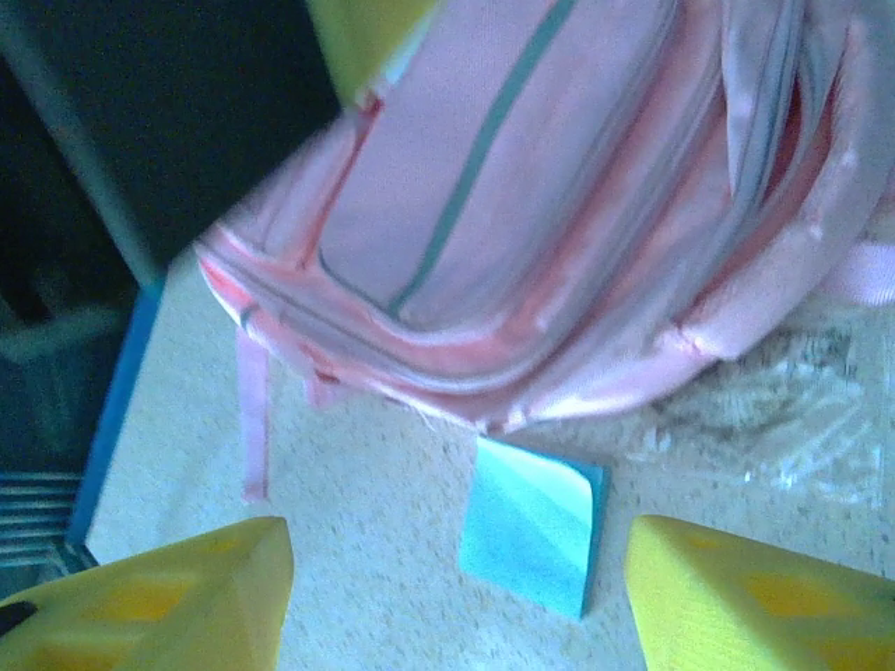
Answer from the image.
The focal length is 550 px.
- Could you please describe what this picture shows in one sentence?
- A pink backpack lies on a pale speckled surface beside a blue pad of paper and some clear plastic, with yellow gripper fingers at the bottom edge of the view.
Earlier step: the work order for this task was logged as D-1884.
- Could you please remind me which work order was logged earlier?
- Work order D-1884.
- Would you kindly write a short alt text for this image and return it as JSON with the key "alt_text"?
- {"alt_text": "Wrist-camera view of a pink backpack and a blue notepad on a speckled surface"}
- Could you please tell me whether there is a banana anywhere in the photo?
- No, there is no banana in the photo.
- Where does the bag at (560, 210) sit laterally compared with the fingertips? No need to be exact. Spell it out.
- two inches right
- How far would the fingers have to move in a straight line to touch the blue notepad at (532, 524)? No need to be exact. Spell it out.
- eight inches
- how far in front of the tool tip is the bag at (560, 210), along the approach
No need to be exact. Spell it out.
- seven inches
